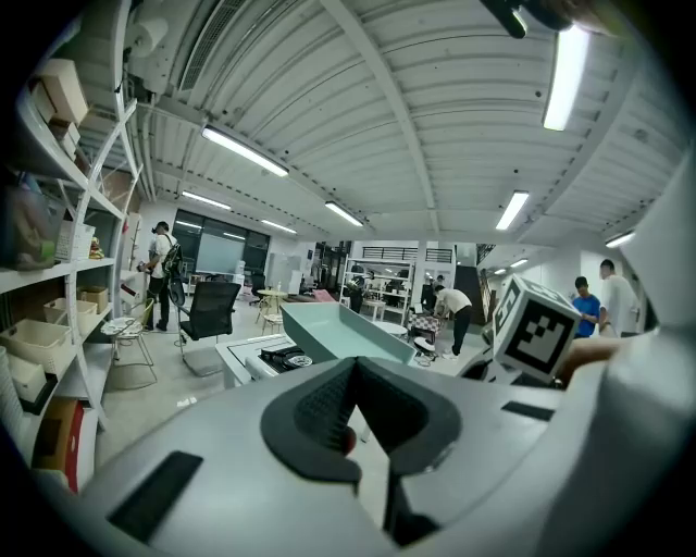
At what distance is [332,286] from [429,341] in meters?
3.237

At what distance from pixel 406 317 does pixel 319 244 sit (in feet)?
10.865

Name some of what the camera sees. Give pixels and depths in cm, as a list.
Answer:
- pan (348, 333): 32.5 cm
- stove (277, 358): 48.3 cm

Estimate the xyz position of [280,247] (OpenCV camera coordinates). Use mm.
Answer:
(-2215, -972, 4952)

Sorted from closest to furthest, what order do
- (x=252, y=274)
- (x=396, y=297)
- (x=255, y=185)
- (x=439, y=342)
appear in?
(x=255, y=185) → (x=439, y=342) → (x=396, y=297) → (x=252, y=274)

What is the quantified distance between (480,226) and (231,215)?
6.861 m

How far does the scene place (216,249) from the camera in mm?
4297

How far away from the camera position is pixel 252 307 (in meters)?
4.229

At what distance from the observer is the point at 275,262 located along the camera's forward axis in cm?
498.0

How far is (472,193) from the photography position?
2.161 meters

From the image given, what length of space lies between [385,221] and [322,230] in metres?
1.974

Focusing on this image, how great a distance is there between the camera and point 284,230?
4784 millimetres

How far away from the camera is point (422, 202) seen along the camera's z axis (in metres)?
2.887

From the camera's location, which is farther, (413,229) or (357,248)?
(357,248)

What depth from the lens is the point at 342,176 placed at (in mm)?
2504

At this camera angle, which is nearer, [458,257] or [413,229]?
[413,229]

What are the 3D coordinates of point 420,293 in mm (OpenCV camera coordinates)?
(1862, 403, 4108)

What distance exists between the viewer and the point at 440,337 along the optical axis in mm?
3703
